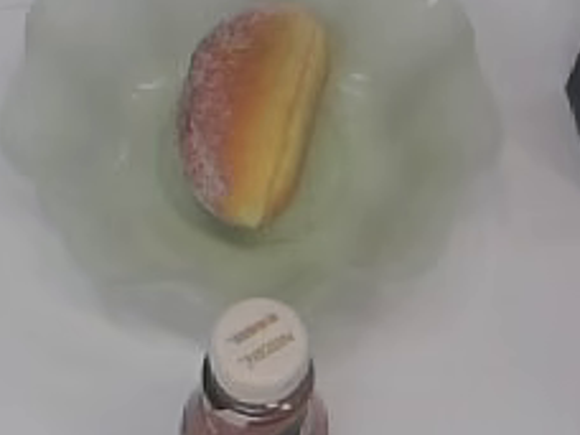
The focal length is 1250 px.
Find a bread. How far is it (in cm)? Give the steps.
Position in the image: (258, 75)
Endpoints: (184, 96), (310, 126)
Apparent size = √((310 - 184)² + (126 - 96)²) = 130 px
Physical size ≈ 5.7 cm
Distance = focal length × physical size / apparent size = 1250 × 5.7 / 130 = 54.8 cm
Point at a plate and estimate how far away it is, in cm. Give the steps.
Position in the image: (115, 29)
Endpoints: (49, 213), (460, 8)
Apparent size = √((460 - 49)² + (213 - 8)²) = 459 px
Physical size ≈ 21.5 cm
Distance = focal length × physical size / apparent size = 1250 × 21.5 / 459 = 58.6 cm
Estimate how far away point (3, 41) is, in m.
0.621
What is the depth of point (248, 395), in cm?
39.4
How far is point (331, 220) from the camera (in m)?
0.593
